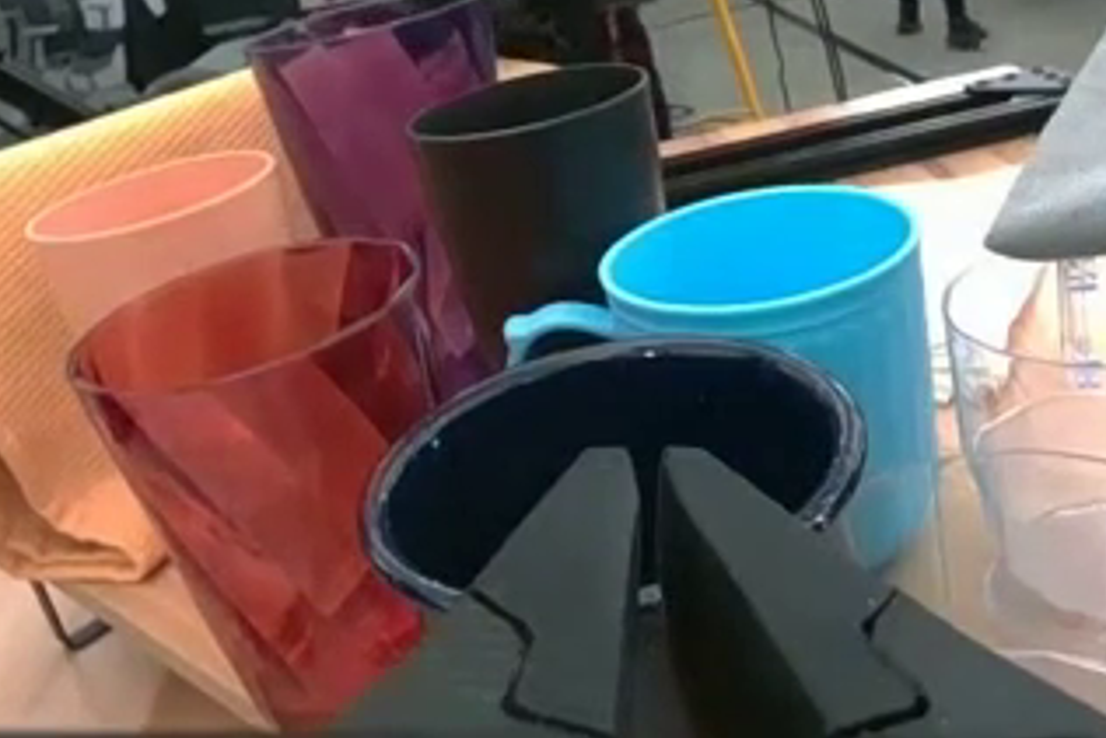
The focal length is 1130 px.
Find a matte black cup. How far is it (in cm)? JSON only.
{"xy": [540, 148], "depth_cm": 32.8}
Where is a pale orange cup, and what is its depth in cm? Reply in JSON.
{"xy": [113, 253], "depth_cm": 31.9}
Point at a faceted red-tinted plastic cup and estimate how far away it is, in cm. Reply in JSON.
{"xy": [204, 348], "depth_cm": 31.8}
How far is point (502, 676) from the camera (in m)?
0.063
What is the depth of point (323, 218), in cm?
41.0
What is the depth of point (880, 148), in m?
0.788
